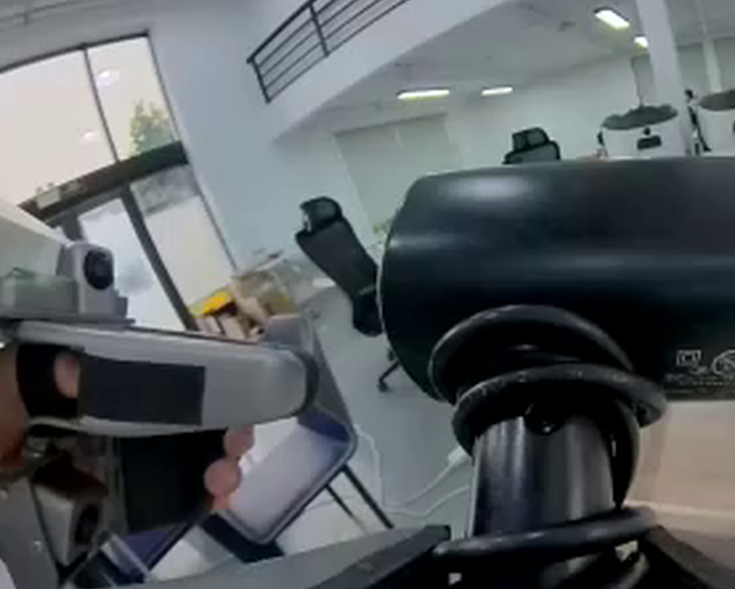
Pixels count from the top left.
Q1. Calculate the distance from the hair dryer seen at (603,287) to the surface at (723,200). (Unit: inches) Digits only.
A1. 1.7

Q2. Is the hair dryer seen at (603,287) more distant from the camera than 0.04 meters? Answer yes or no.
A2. yes

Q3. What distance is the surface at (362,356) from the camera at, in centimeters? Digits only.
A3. 297.4

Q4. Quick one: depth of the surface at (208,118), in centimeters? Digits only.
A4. 548.8

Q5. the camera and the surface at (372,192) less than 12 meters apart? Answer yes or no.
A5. yes

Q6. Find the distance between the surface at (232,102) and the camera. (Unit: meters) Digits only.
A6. 5.651

